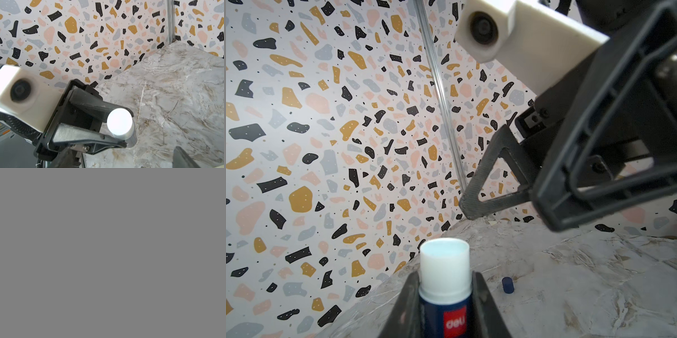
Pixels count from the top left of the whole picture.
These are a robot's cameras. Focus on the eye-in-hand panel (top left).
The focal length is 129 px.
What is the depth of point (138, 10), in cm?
69.0
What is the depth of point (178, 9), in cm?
72.3
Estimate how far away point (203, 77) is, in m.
0.553
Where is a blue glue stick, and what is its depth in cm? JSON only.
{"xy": [119, 122], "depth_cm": 11.8}
